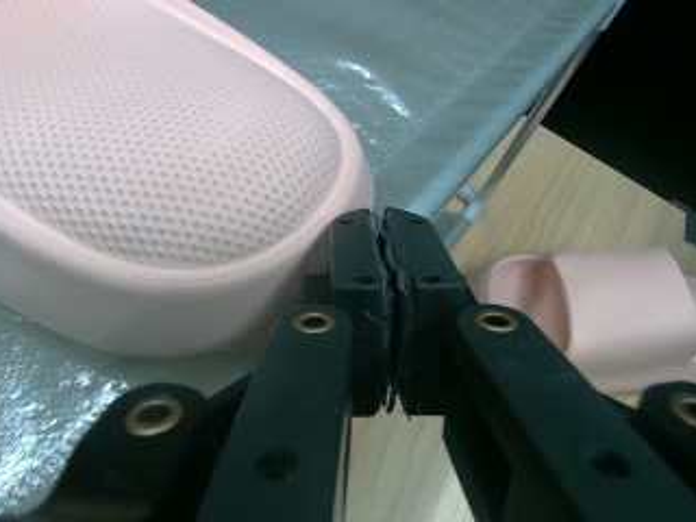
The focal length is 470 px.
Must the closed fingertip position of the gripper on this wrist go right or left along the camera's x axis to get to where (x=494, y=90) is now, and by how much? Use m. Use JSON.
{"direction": "right", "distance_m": 0.050}

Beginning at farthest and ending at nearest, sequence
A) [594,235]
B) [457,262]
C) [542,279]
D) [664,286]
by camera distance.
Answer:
[594,235], [457,262], [542,279], [664,286]

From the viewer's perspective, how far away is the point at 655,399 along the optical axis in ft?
0.20

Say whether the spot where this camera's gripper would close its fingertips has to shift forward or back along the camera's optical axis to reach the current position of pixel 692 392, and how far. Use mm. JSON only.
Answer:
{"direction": "back", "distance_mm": 47}

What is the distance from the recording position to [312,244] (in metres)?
0.11

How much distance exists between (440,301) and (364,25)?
160 millimetres

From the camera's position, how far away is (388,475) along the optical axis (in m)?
0.28

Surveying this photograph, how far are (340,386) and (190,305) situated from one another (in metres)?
0.05

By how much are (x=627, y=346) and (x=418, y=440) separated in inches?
5.49

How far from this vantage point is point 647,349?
29.0 cm

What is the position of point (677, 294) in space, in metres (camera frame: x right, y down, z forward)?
(0.199, 0.020, 0.285)

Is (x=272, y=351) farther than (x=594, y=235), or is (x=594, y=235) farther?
(x=594, y=235)

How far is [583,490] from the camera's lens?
0.05 metres

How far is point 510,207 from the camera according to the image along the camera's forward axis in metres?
0.42

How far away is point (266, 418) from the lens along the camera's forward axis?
0.188 ft

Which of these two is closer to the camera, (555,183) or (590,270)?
(590,270)

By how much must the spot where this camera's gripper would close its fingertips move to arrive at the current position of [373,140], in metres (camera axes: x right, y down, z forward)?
(0.005, -0.036, 0.050)

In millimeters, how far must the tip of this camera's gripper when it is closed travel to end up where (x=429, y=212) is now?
31

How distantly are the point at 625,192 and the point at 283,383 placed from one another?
494 mm

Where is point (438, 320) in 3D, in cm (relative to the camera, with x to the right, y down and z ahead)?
(1.6, 1.1, 8.6)

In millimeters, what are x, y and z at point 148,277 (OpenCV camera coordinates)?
(-42, 3, 98)

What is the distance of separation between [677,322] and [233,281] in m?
0.28

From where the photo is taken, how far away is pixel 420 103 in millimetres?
169

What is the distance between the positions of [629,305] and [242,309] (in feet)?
0.86

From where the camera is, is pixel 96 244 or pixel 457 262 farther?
pixel 457 262

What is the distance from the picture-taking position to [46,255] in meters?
0.10

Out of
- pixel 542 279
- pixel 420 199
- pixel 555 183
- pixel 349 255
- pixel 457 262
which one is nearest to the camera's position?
pixel 349 255
